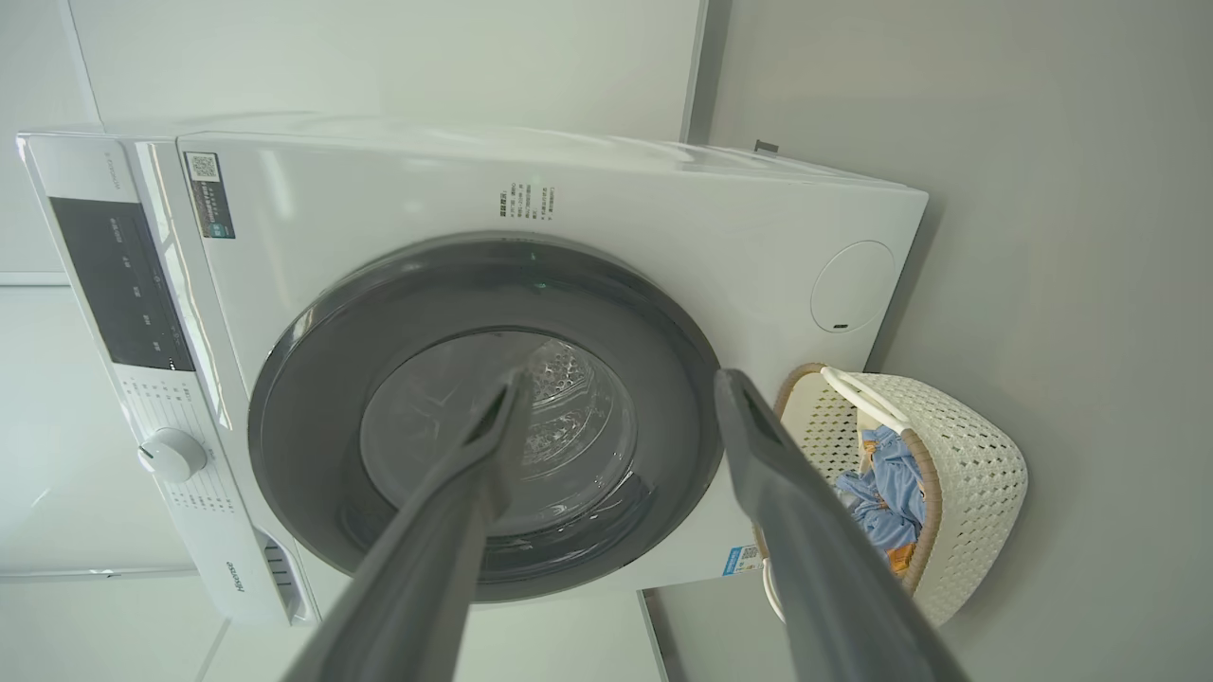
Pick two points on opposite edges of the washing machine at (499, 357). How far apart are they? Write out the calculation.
True span ≈ 74.0 cm
Edges: (111, 380), (875, 335)
Span in pixels = √((875 − 111)² + (380 − 335)²) = 765 px
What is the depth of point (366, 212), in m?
0.364
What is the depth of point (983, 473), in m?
0.376
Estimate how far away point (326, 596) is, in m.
0.534
